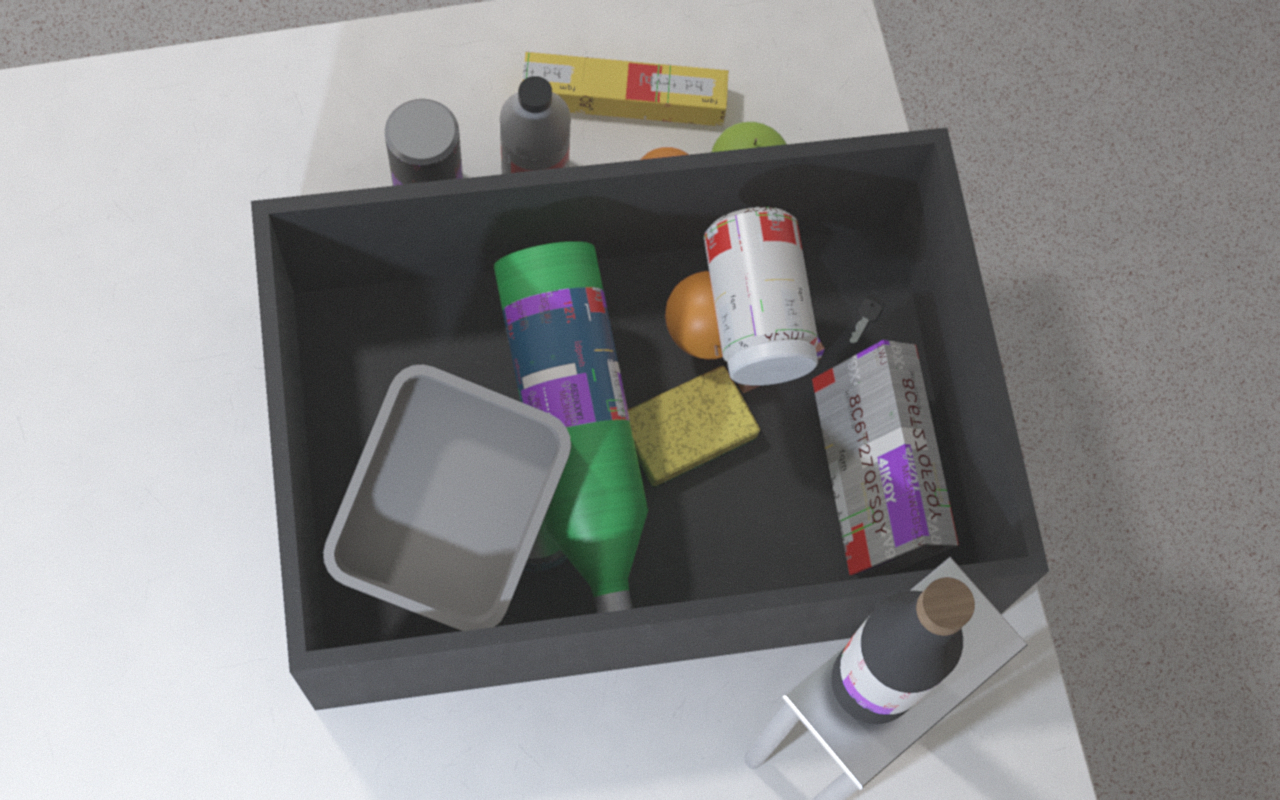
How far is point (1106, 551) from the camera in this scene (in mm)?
2264

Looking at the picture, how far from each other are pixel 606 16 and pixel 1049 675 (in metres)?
0.76

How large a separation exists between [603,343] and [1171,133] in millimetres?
1299

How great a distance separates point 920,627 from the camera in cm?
102.0

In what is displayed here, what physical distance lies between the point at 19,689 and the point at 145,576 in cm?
13.8

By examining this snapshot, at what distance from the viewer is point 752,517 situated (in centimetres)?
158.2

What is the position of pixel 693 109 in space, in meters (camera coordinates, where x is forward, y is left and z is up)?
(1.689, -0.051, 0.278)

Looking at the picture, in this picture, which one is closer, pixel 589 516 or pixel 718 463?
pixel 589 516

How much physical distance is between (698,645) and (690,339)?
0.27 metres

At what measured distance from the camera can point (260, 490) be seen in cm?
156.7

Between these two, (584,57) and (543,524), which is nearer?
(543,524)

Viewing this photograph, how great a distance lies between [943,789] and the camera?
1.51m

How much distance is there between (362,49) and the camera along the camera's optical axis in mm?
1724

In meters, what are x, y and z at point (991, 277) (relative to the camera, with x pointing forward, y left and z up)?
(2.387, -0.474, 0.165)

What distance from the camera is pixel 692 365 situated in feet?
5.34

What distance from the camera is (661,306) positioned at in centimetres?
164.6
